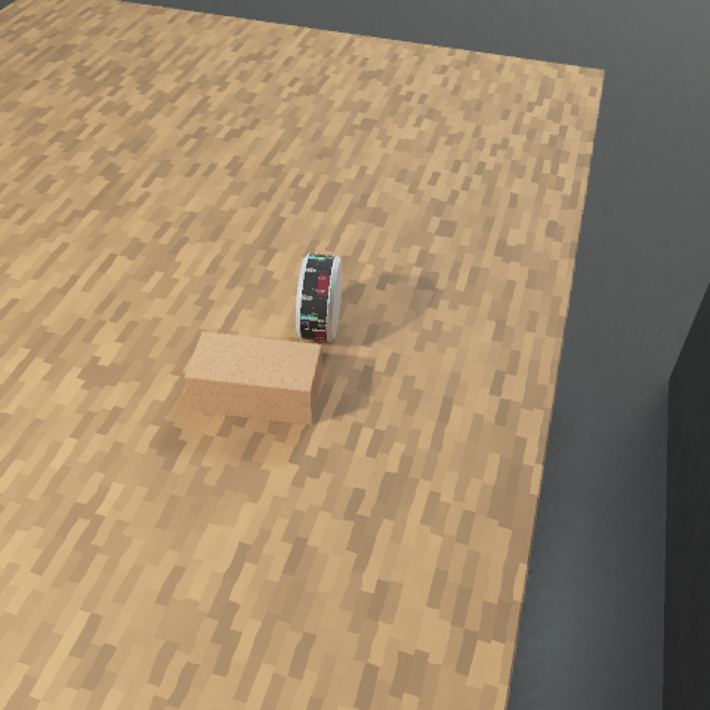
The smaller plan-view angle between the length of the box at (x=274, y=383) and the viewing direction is 84 deg.
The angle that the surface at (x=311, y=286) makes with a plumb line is 54 deg.
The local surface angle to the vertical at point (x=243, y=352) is 90 deg.
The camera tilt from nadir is 46 deg.
